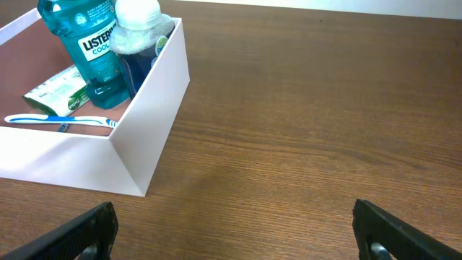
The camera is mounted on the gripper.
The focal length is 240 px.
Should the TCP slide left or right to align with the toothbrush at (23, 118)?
left
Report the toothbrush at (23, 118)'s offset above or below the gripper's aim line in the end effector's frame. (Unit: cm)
down 3.4 centimeters
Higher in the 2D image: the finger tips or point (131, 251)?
the finger tips
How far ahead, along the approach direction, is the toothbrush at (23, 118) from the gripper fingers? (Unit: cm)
18.8 centimeters
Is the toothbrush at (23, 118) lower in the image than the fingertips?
no
